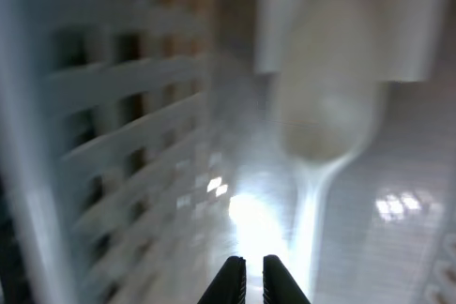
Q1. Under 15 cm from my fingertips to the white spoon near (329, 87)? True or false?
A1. true

